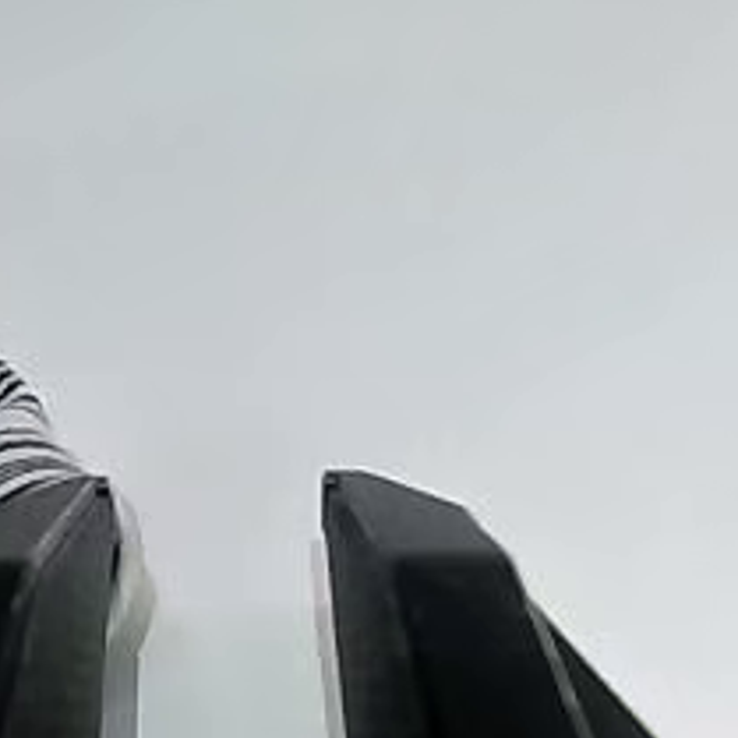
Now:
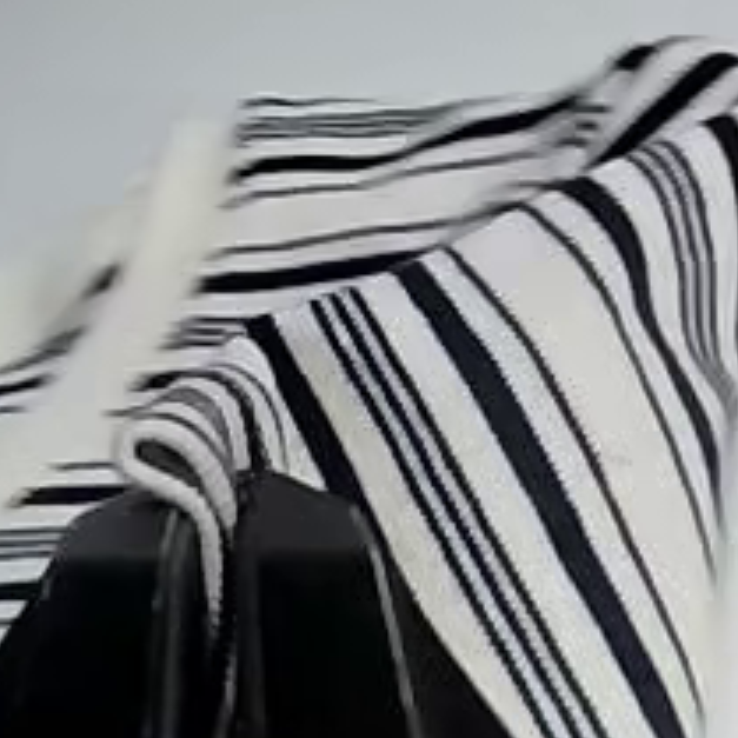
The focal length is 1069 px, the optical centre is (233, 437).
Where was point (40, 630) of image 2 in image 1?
on the gripper
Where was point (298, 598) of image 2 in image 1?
on the gripper
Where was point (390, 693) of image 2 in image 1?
on the gripper
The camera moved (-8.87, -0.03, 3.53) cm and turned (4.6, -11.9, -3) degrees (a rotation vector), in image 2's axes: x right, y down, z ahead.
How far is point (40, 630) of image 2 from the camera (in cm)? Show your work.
Match in image 1: it moves with the camera, so can't triangulate
Estimated depth ≈ 7.3 cm
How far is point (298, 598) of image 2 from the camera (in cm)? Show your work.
Match in image 1: it moves with the camera, so can't triangulate
Estimated depth ≈ 7.3 cm
